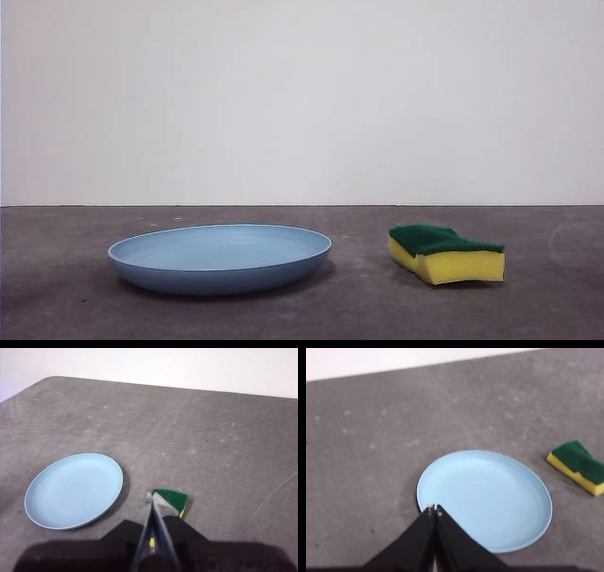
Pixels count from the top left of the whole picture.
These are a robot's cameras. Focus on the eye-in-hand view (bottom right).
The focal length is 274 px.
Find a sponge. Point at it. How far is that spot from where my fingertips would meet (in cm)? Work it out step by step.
Where the fingertips would meet: pixel (434, 514), depth ≈ 13.3 cm
Sponge: pixel (585, 467), depth ≈ 45.9 cm
Forward = object depth − fingertip depth = 45.9 − 13.3 = 32.6 cm
Right of the fingertips ≈ 25.1 cm
Down from the fingertips ≈ -1.2 cm
Straight-line distance = √(forward² + right² + down²) = √(32.6² + 25.1² + (-1.2)²) = 41.2 cm
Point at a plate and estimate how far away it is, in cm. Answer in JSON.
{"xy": [485, 498], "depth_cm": 44.0}
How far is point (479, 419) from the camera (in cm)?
62.8
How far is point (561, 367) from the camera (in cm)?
86.3
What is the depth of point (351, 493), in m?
0.446
